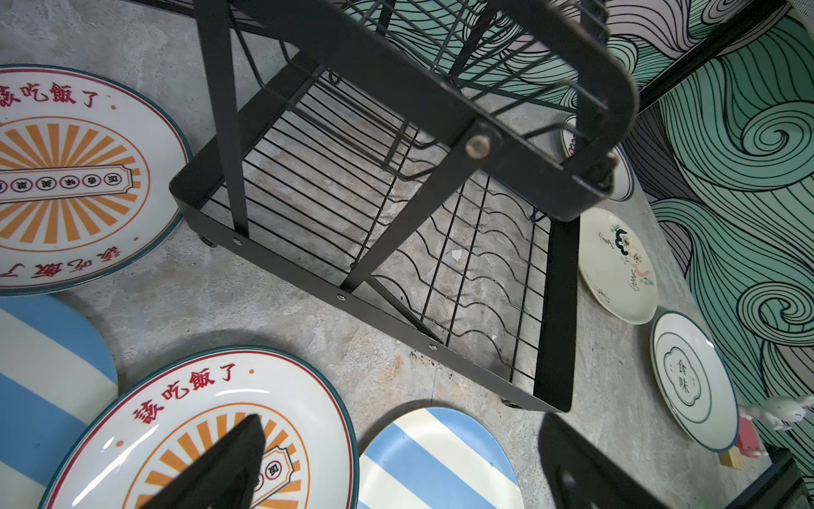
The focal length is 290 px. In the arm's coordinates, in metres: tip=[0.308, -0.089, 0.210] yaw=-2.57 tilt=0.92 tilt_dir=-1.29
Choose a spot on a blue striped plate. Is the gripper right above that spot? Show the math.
Blue striped plate: pixel (433, 462)
Going straight down, the gripper lands at: (323, 406)
Error right in the image ≈ 0.116 m
Error up in the image ≈ -0.049 m
Image right, in the arm's axes = (cos(yaw), sin(yaw)) = (cos(-2.57), sin(-2.57)) = (-0.841, -0.541)
Image up, in the arm's axes = (-sin(yaw), cos(yaw)) = (0.541, -0.841)
Move = error right × image right + error up × image up = 0.116 × (-0.841, -0.541) + (-0.049) × (0.541, -0.841) = (-0.124, -0.022) m
New position = tip + move = (0.308, -0.089) + (-0.124, -0.022) = (0.184, -0.111) m
Distance to move = √((-0.124)² + (-0.022)²) = 0.126 m
Lined up (within 0.02 m)? 0.126 ≥ 0.02, so no
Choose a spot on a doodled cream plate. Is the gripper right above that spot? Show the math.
Doodled cream plate: pixel (94, 151)
Going straight down, the gripper lands at: (323, 406)
Error right in the image ≈ -0.226 m
Error up in the image ≈ 0.203 m
Image right, in the arm's axes = (cos(yaw), sin(yaw)) = (cos(-2.57), sin(-2.57)) = (-0.841, -0.541)
Image up, in the arm's axes = (-sin(yaw), cos(yaw)) = (0.541, -0.841)
Move = error right × image right + error up × image up = -0.226 × (-0.841, -0.541) + 0.203 × (0.541, -0.841) = (0.300, -0.048) m
New position = tip + move = (0.308, -0.089) + (0.300, -0.048) = (0.608, -0.137) m
Distance to move = √(0.300² + (-0.048)²) = 0.304 m
Lined up (within 0.02 m)? 0.304 ≥ 0.02, so no
